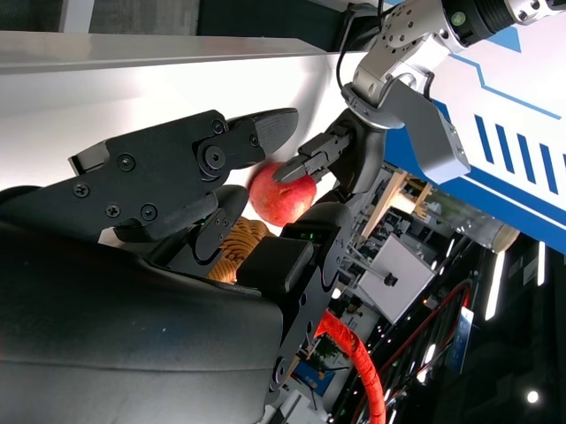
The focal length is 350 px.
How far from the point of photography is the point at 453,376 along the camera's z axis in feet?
14.853

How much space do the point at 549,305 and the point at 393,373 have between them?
101.09 inches

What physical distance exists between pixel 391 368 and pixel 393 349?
30.2cm

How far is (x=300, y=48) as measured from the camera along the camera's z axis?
1.116ft

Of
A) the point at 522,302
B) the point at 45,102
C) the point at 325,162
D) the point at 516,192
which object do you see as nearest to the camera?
the point at 45,102

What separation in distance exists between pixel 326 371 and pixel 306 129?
17.292 ft

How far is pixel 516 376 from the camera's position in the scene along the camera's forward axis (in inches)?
144.12

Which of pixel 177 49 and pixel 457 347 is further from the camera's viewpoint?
pixel 457 347

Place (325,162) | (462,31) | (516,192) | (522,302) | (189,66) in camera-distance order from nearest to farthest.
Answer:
1. (189,66)
2. (462,31)
3. (325,162)
4. (516,192)
5. (522,302)

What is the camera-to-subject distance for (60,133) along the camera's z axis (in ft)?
0.522

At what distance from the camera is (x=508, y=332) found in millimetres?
4098

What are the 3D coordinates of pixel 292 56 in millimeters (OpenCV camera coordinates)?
(6, -141, 311)

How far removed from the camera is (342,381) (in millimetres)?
5126

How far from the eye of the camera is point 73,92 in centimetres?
15.4

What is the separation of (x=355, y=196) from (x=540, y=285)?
4719 mm

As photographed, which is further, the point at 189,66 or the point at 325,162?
the point at 325,162

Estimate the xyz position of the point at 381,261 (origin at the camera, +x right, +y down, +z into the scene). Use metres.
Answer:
(0.544, 0.263, 1.973)

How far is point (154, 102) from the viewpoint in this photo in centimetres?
19.9

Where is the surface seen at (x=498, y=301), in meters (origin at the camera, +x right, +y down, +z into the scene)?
(2.804, 1.149, 4.550)

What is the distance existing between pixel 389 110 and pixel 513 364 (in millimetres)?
4570

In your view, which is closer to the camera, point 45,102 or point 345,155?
point 45,102

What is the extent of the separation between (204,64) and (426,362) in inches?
213.47

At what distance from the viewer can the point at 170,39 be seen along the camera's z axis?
0.696 feet
